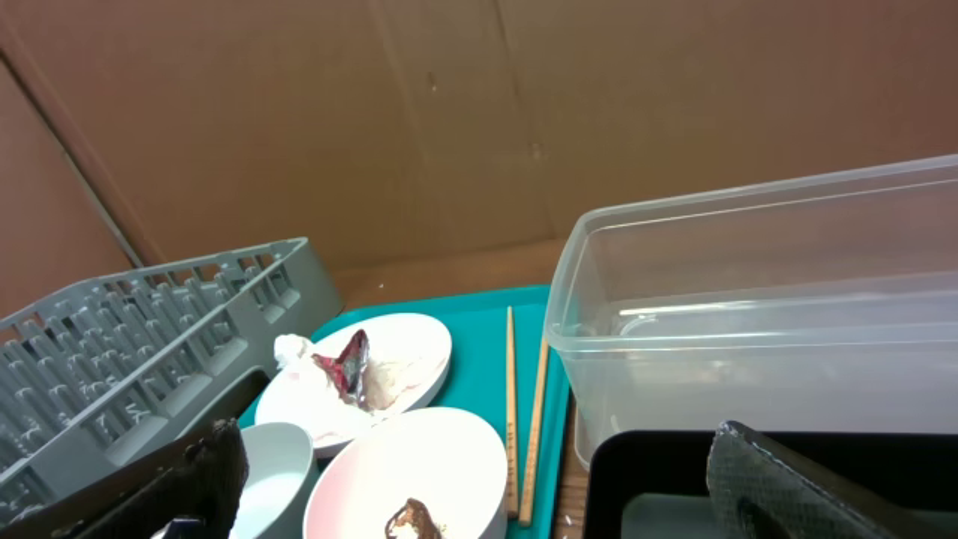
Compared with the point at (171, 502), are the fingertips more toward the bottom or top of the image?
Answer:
top
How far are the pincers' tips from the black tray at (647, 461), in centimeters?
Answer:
20.9cm
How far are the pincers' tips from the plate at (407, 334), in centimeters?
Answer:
40.5cm
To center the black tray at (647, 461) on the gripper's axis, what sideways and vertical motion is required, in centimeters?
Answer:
right by 9.4cm, then down by 13.7cm
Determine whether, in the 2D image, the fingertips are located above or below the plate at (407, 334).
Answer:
below
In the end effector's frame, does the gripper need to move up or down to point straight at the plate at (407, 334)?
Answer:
down
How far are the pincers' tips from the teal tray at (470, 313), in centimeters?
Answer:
42.1cm
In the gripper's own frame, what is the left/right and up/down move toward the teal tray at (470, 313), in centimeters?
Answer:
left by 0.7cm, then down by 18.8cm
